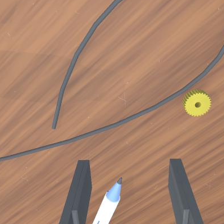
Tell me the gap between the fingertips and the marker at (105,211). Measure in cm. ~19 cm
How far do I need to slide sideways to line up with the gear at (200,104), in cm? 7 cm to the right
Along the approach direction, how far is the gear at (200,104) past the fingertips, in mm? ~119 mm
